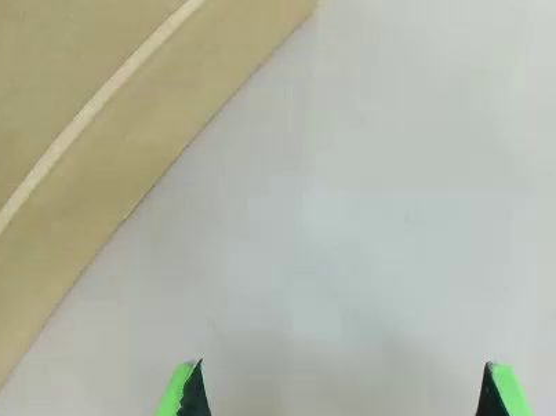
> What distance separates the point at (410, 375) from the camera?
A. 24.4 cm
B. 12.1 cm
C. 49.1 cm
A.
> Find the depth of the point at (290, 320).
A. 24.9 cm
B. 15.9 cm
A.
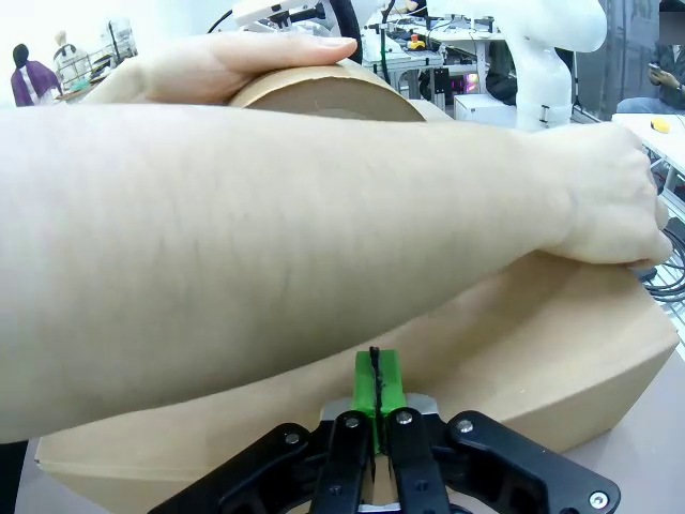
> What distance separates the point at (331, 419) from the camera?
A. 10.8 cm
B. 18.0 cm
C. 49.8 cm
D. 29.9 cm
A.
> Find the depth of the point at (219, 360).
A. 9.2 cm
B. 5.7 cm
A.
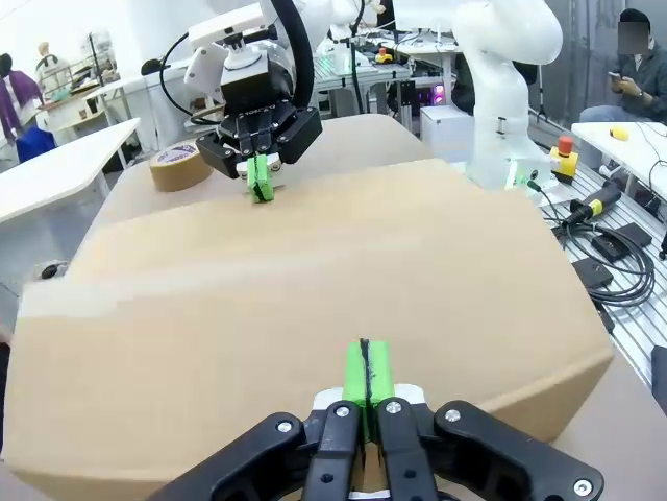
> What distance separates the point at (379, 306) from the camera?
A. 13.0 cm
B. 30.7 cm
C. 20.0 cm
C.
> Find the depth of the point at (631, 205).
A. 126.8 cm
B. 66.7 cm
B.
